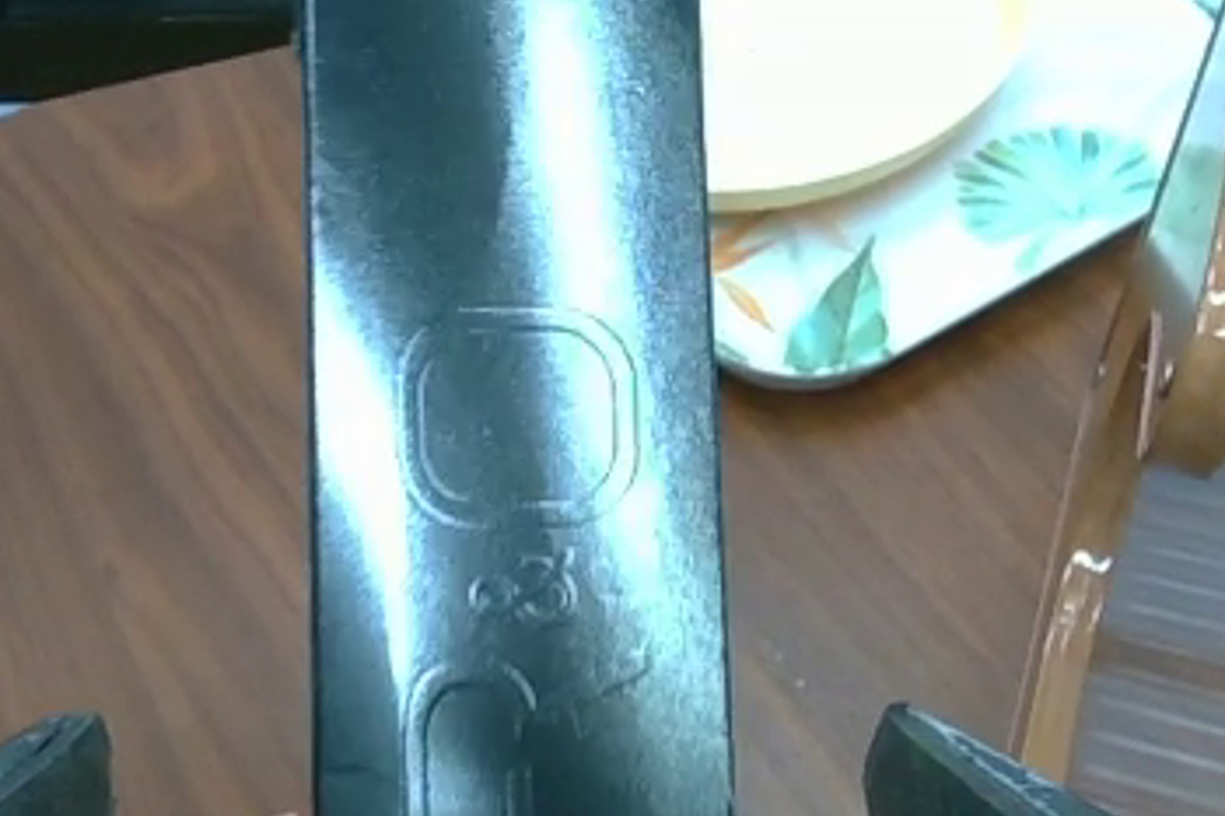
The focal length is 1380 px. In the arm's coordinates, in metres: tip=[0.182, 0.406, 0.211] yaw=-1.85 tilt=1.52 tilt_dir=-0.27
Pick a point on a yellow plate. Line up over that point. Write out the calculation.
Yellow plate: pixel (838, 12)
Spot straight below the gripper: (484, 744)
Gap right in the picture ~ 0.106 m
Gap up in the picture ~ 0.393 m
Picture right, in the arm's axes = (cos(yaw), sin(yaw)) = (cos(-1.85), sin(-1.85)) = (-0.276, -0.961)
Picture up, in the arm's axes = (-sin(yaw), cos(yaw)) = (0.961, -0.276)
Move = gap right * picture right + gap up * picture up = 0.106 * (-0.276, -0.961) + 0.393 * (0.961, -0.276) = (0.348, -0.210) m
Goal = tip + move = (0.182, 0.406) + (0.348, -0.210) = (0.530, 0.196) m
Length of the move = sqrt(0.348**2 + (-0.210)**2) = 0.406 m
Lined up before moving (within 0.02 m)? 0.406 >= 0.02, so no
